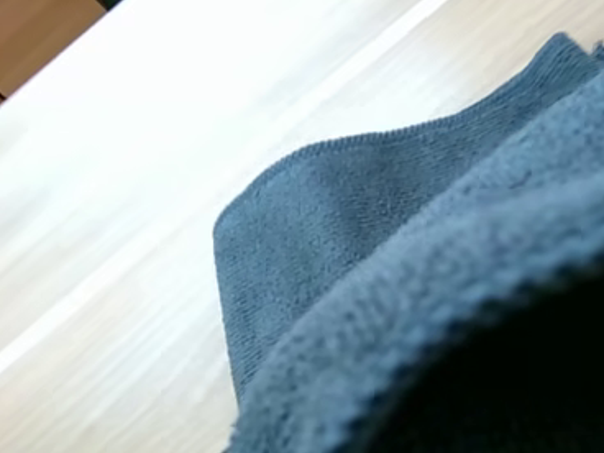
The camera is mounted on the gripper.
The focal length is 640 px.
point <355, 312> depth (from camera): 81 mm
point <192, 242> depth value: 322 mm
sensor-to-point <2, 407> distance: 333 mm
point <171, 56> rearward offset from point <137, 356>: 116 mm
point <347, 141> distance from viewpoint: 252 mm
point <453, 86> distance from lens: 284 mm
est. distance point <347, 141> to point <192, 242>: 107 mm
